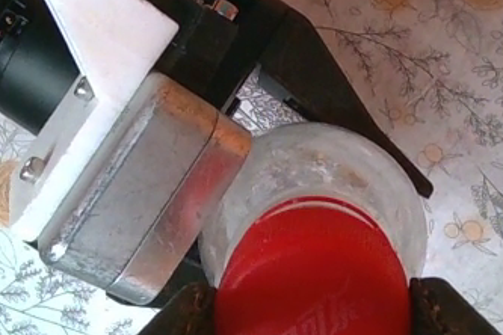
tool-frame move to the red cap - 0 millimeters right, 8 millimeters up and 6 millimeters back
